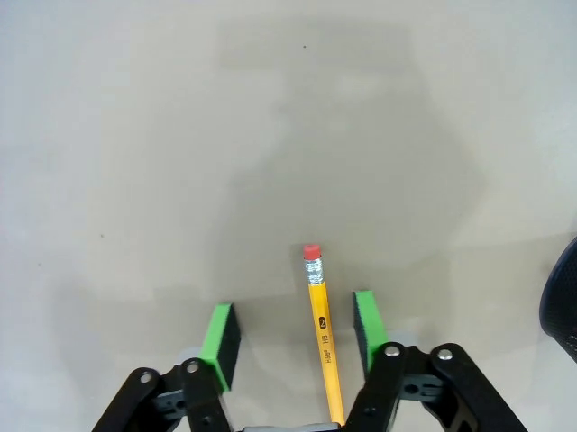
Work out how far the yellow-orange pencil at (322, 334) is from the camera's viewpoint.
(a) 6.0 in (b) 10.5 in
a
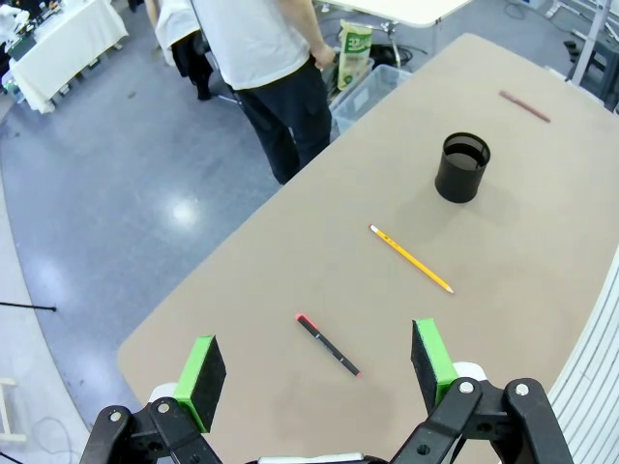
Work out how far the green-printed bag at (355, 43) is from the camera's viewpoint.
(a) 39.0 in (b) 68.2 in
b
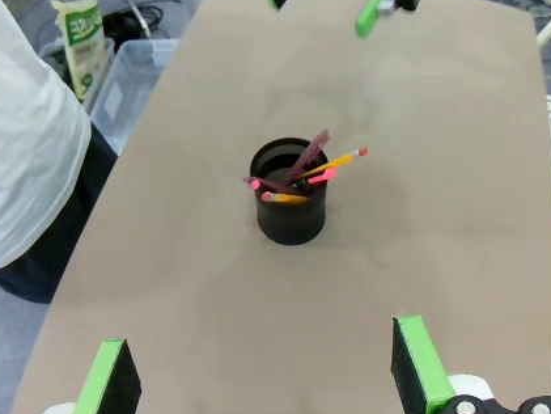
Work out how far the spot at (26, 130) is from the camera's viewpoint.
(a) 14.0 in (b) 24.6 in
b
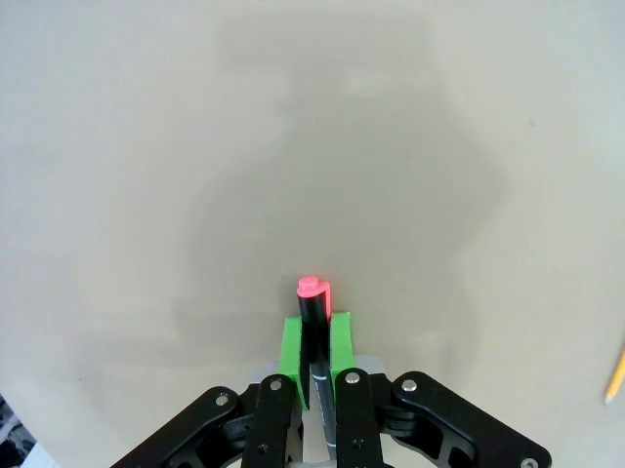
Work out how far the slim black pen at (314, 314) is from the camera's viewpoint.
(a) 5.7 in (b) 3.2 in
a
